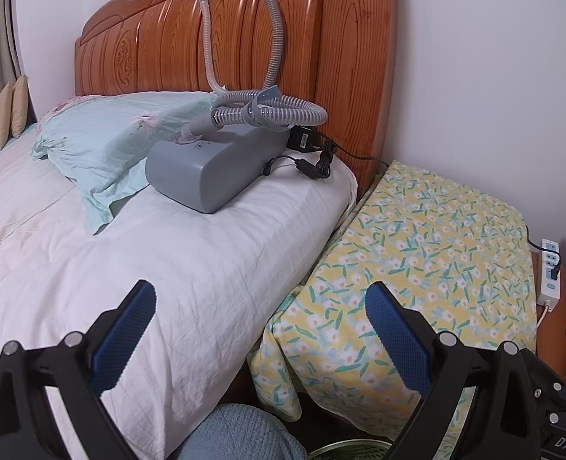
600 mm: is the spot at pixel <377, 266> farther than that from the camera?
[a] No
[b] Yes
a
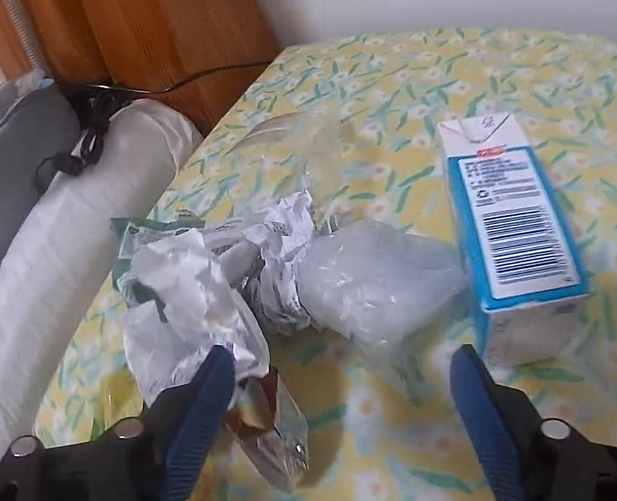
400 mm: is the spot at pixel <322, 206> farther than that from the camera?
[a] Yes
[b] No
b
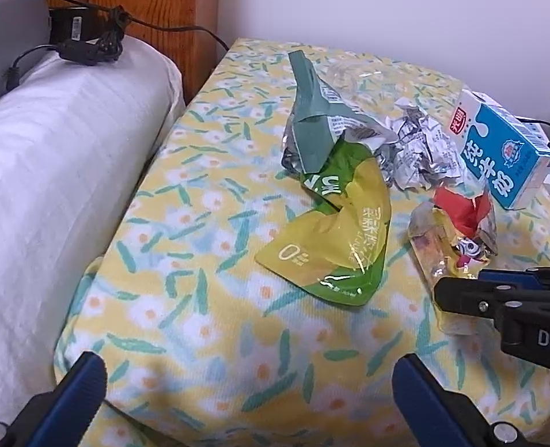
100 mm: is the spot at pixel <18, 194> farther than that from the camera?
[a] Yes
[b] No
a
